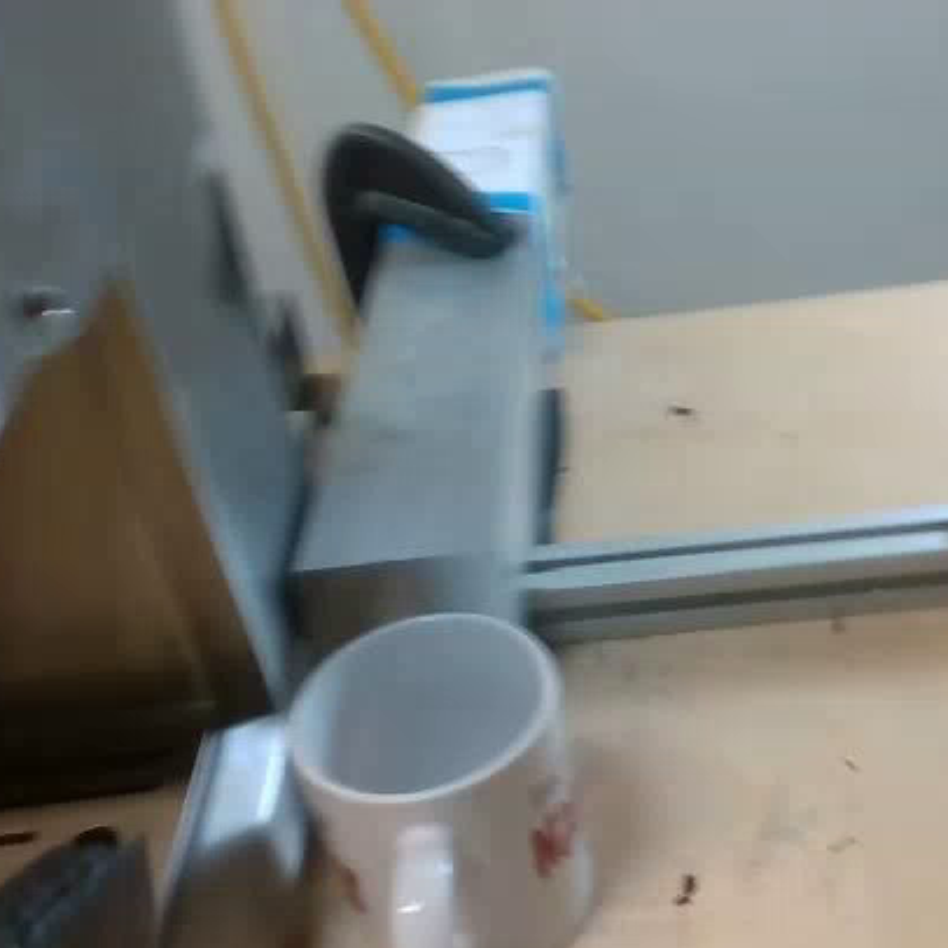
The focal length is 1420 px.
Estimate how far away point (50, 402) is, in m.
0.428
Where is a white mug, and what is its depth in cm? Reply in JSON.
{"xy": [428, 746], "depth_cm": 47.6}
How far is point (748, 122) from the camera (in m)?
1.183
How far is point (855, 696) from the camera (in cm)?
53.7
